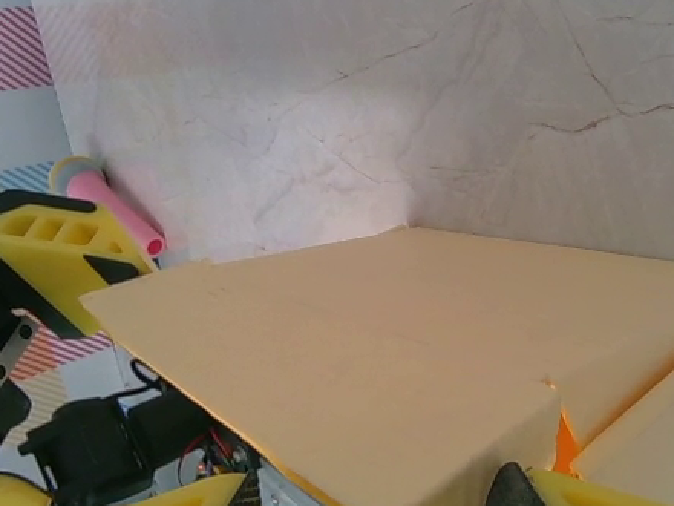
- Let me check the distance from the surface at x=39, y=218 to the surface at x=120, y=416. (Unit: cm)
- 36 cm.
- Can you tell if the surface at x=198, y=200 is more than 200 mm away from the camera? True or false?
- True.
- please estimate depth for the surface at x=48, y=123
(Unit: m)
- 0.75 m.
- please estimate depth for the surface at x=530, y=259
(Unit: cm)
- 20 cm.
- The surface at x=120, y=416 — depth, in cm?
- 53 cm.
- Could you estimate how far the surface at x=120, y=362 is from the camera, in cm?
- 85 cm.
